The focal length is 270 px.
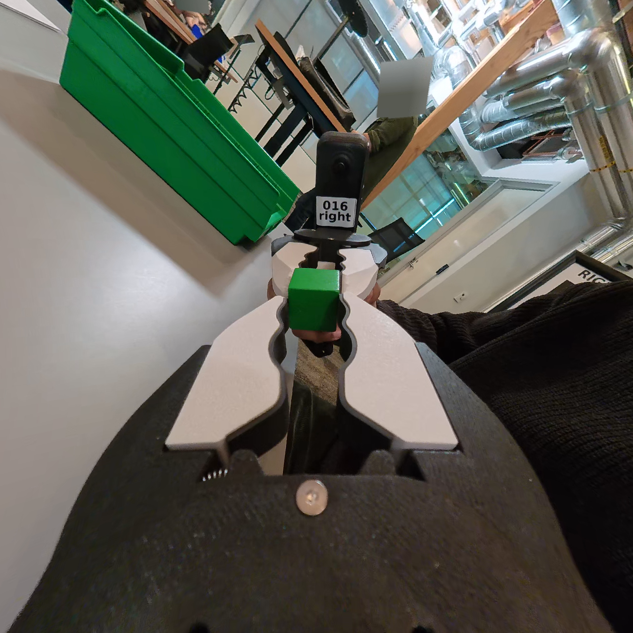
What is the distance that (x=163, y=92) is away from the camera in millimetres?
303

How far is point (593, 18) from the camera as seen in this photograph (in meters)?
1.741

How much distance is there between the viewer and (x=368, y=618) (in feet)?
0.122

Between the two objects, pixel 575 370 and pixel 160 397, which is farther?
pixel 575 370

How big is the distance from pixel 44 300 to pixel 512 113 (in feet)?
13.026

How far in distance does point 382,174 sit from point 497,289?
1.964 m

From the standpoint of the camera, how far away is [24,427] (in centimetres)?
11.6

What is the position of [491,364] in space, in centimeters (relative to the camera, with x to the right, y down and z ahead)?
(20.3, 5.6, 30.9)

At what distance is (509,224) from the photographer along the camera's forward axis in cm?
275.5

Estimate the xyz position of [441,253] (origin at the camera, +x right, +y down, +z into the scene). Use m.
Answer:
(1.715, -0.868, 3.649)

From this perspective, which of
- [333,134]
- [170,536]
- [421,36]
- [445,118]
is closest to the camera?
[170,536]

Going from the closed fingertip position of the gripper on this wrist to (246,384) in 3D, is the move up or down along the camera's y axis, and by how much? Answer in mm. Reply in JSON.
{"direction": "down", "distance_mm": 30}

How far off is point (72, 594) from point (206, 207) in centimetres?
39.2

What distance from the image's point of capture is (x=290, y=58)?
1339 mm

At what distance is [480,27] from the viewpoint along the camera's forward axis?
7.703ft

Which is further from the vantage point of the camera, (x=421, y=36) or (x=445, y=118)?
(x=421, y=36)

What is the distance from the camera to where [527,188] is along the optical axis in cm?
309.8

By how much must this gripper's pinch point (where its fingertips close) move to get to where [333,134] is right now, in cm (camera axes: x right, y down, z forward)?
(1.5, -14.1, 7.6)

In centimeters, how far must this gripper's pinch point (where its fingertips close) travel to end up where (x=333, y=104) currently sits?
172.9

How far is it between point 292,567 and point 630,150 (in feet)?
10.449

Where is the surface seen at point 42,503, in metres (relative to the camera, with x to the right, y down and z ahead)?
(-0.110, 0.075, 0.106)

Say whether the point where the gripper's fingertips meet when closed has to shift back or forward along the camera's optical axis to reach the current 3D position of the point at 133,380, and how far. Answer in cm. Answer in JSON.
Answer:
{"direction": "forward", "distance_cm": 1.9}

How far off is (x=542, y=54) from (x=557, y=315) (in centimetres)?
293.2

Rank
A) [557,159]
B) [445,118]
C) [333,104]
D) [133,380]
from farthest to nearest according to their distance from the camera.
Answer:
[557,159] > [445,118] > [333,104] > [133,380]

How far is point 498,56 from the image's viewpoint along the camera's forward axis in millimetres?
2196

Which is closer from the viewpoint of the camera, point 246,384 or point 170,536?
point 170,536

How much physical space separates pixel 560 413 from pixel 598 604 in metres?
0.122
